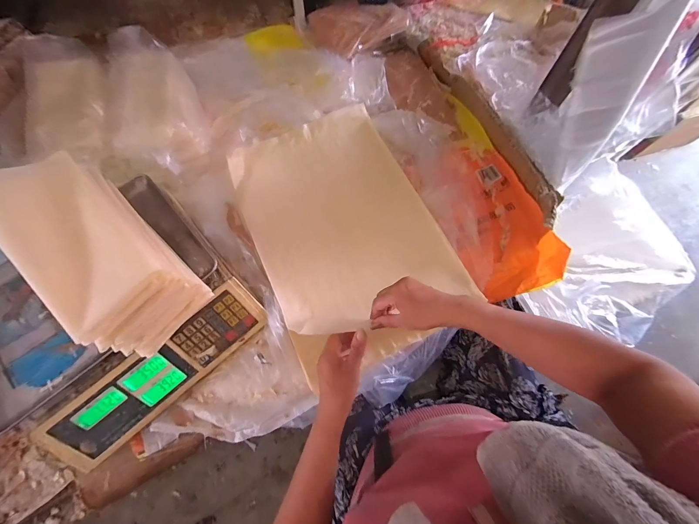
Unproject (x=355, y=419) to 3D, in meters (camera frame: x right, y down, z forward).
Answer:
(0.011, 0.278, 0.520)

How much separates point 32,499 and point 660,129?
1.934m

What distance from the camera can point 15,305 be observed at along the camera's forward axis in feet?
1.403

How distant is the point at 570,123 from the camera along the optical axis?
0.448m

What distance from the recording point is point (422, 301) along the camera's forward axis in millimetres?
385

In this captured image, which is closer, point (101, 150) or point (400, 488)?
point (400, 488)

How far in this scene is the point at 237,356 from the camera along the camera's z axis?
0.472m

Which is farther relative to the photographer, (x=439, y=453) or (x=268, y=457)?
(x=268, y=457)

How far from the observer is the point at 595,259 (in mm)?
806

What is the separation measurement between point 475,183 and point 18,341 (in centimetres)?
79.6

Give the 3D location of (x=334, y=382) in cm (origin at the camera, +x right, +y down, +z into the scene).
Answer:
(-2.0, 16.2, 39.6)

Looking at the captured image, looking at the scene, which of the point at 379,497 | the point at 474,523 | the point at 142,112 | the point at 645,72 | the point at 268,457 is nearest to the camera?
the point at 474,523

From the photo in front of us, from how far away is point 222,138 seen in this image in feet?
2.102

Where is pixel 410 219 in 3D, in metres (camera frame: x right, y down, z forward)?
(0.118, -0.084, 0.576)

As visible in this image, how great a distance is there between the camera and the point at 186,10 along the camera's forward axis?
0.852 meters

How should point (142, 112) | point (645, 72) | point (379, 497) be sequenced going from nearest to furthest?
point (379, 497)
point (645, 72)
point (142, 112)

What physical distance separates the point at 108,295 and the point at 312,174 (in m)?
0.404

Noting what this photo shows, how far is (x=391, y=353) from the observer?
0.492 metres

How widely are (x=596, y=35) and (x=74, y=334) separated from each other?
0.693 metres

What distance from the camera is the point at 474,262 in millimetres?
545

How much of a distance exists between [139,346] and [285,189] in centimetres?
35.8

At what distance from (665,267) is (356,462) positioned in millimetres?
954

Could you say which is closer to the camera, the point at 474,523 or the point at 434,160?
the point at 474,523
